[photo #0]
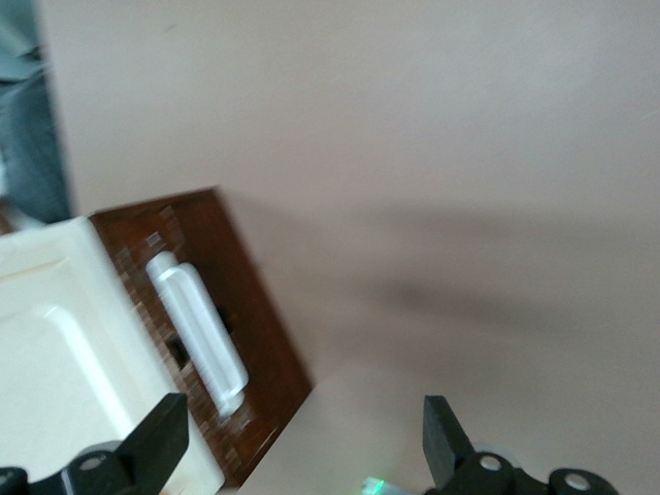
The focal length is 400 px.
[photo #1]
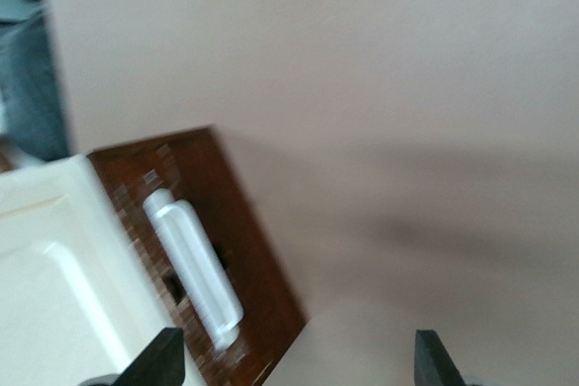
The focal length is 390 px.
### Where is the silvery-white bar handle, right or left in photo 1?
Left

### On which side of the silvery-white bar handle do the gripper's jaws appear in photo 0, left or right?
Right

